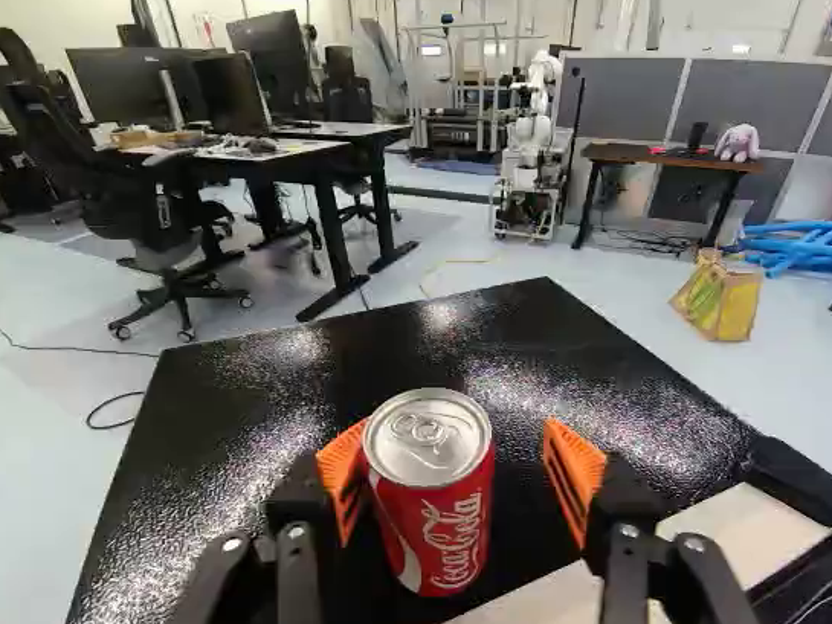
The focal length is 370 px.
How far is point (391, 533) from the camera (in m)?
0.166
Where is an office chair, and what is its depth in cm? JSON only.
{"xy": [127, 199], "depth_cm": 143.0}
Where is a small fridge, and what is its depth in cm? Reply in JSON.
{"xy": [278, 429], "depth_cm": 29.8}
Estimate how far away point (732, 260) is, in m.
2.591
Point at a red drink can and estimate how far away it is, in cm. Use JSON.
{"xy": [432, 499], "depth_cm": 14.1}
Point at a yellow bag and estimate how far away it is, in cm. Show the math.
Position in the image: (718, 295)
Opposite edges: (684, 283), (756, 313)
Span in the image = sqrt((756 - 684)^2 + (313 - 283)^2) = 78 px
True span ≈ 41.5 cm
Distance = focal length * true span / span in the image = 370 * 41.5 / 78 = 196.9 cm
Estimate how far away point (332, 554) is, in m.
0.131
